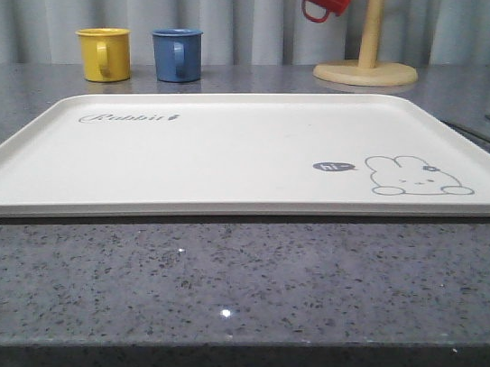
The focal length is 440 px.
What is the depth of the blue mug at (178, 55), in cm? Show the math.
Actual size ≈ 6.4 cm
Opposite edges: (155, 55), (200, 55)
Apparent size = 200 − 155 = 45 px
Distance = focal length × actual size ÷ apparent size = 440 × 6.4 ÷ 45 = 62.6 cm
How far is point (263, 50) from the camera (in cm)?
75.9
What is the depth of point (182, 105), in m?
0.504
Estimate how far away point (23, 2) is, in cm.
80.5
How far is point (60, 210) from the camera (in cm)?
26.4
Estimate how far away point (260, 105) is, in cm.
50.3
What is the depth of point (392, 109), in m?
0.492
